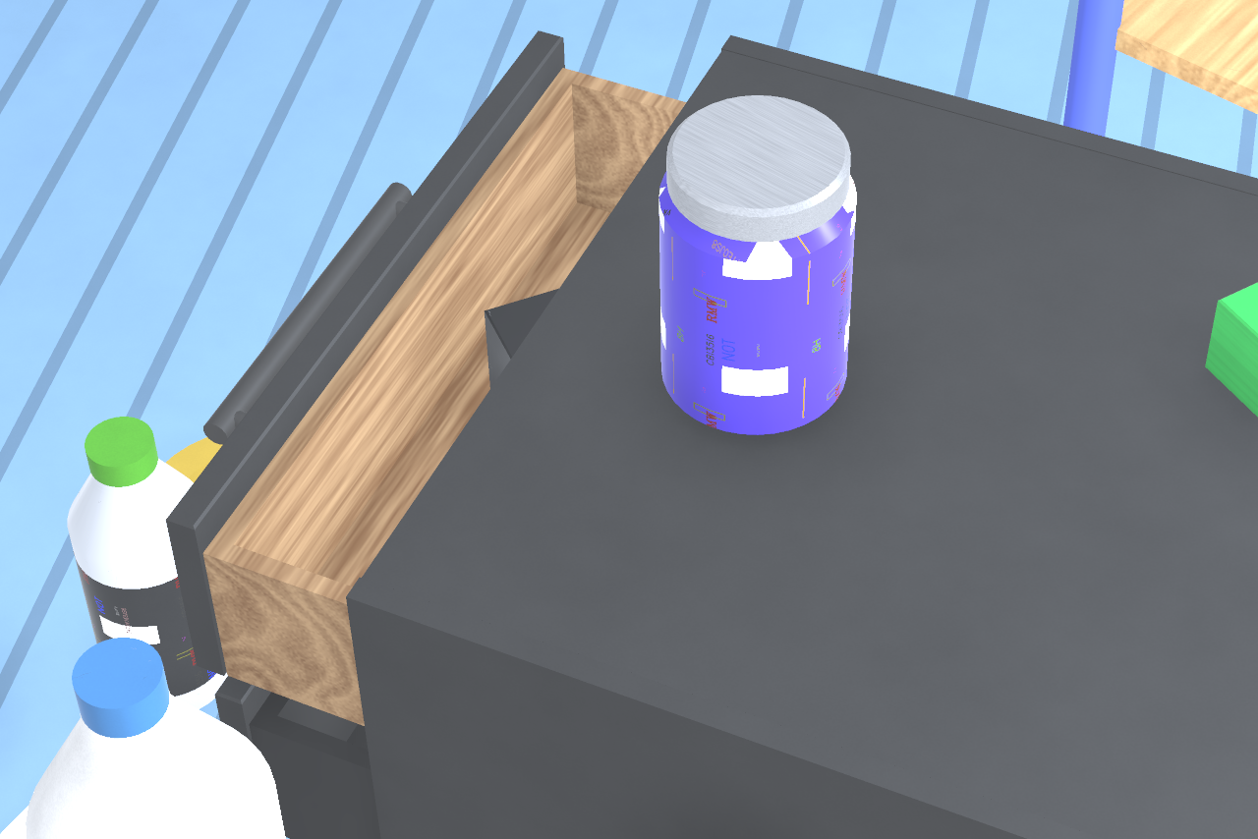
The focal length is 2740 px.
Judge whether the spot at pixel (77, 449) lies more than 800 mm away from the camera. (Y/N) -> Y
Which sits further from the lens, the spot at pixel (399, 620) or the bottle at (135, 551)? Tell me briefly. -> The bottle at (135, 551), it's more distant.
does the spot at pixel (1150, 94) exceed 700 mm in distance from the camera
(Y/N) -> Y
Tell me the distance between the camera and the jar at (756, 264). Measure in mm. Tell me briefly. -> Depth: 913 mm.
